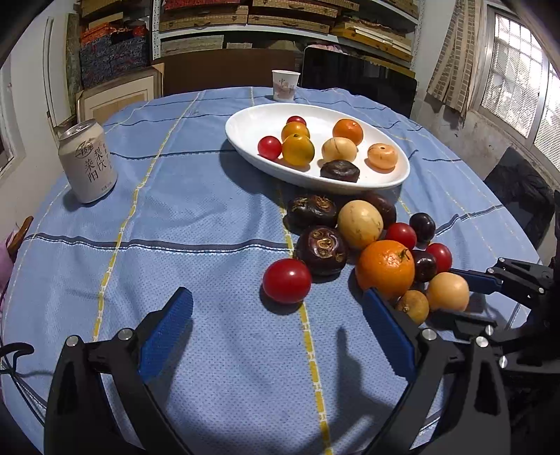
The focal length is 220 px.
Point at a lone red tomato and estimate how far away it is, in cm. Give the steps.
Location: (287, 280)
Endpoints: (261, 281), (312, 281)
Apparent size = 312 − 261 = 51 px
True size ≈ 3.1 cm
Depth = focal length × true size ÷ apparent size = 220 × 3.1 ÷ 51 = 13.4 cm
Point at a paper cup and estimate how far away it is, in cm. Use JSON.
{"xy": [285, 84], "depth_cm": 44.7}
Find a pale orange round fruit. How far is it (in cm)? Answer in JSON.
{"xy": [447, 292], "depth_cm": 11.8}
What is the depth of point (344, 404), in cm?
9.4
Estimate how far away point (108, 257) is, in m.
0.142
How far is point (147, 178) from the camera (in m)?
0.219
